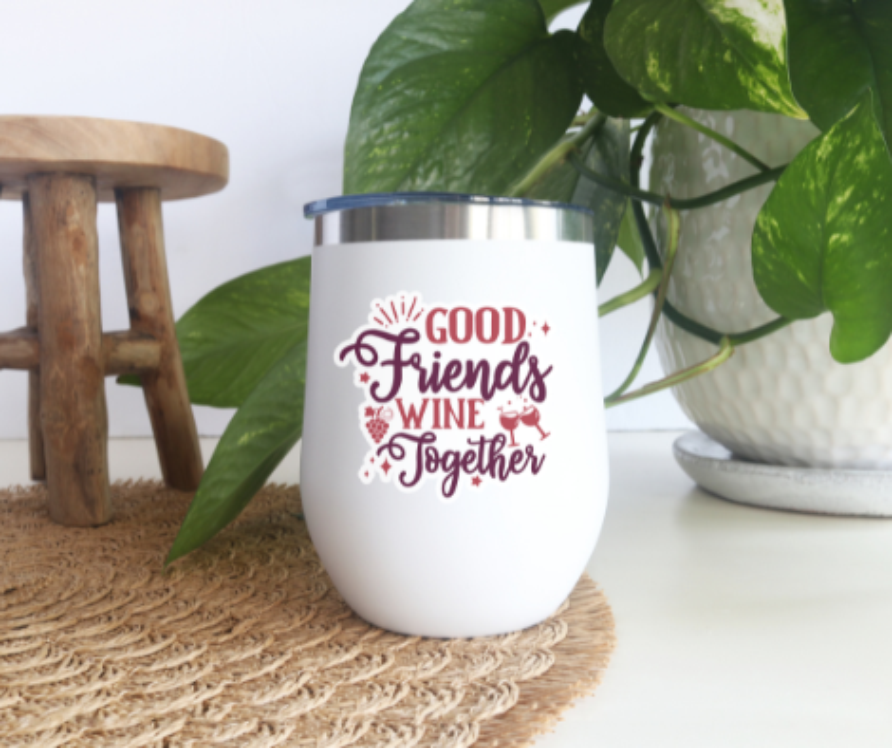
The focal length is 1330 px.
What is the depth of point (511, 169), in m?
0.443
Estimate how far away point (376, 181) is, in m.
0.425
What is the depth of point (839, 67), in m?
0.383
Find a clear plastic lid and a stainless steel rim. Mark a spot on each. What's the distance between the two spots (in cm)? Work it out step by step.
Clear plastic lid: pixel (422, 200), depth ≈ 32.6 cm
Stainless steel rim: pixel (452, 223), depth ≈ 32.7 cm
Difference in the image plane ≈ 0.9 cm
Depth difference = 32.7 − 32.6 = 0.1 cm
Total distance = √(difference in the image plane² + depth difference²) = √(0.9² + 0.1²) = 0.9 cm
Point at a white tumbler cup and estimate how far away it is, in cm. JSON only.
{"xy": [452, 407], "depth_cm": 33.2}
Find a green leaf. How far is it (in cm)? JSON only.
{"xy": [247, 452], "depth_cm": 39.3}
